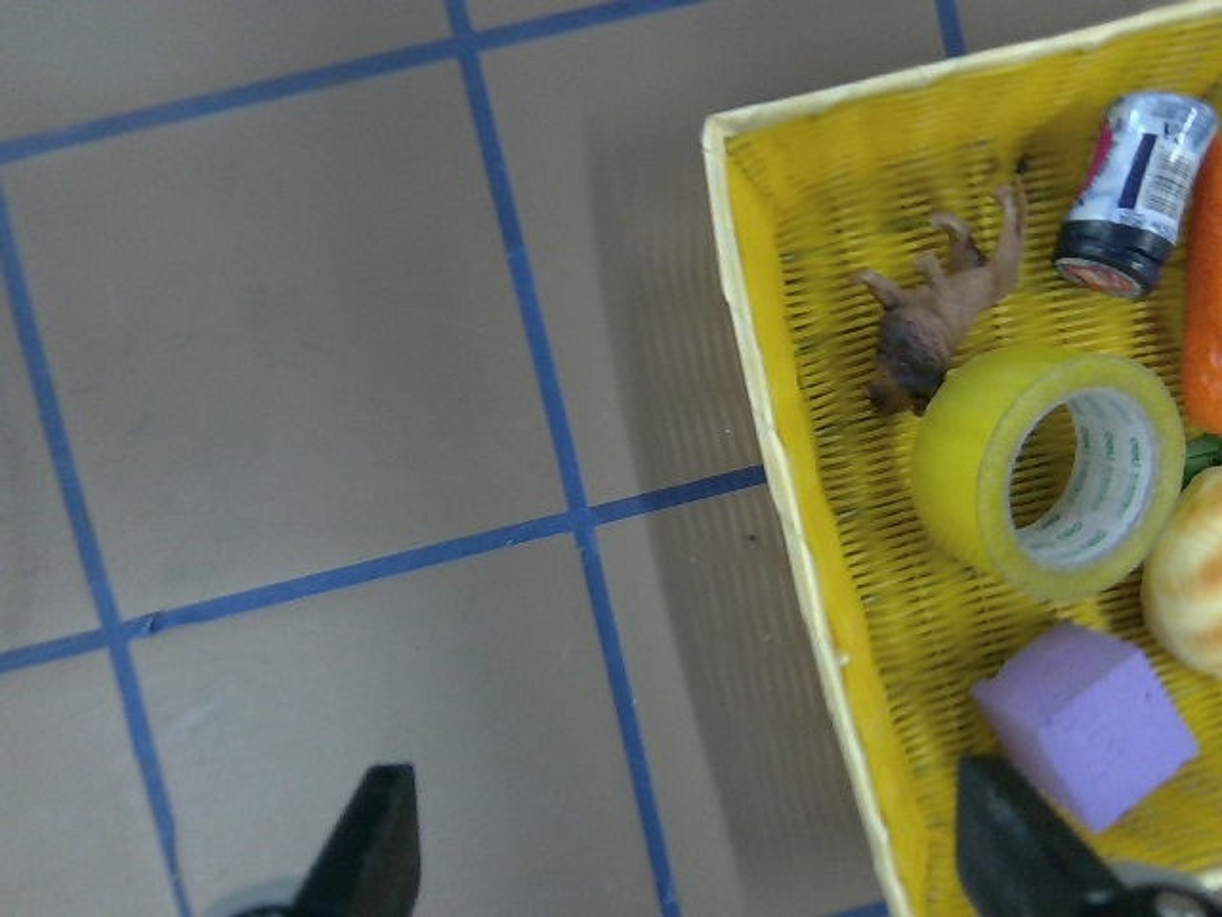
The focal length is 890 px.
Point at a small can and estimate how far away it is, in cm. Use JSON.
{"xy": [1117, 237], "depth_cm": 40.1}
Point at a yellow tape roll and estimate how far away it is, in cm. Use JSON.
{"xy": [1096, 533], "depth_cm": 41.5}
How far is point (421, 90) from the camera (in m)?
0.428
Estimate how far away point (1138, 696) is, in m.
0.404
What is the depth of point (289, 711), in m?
0.449
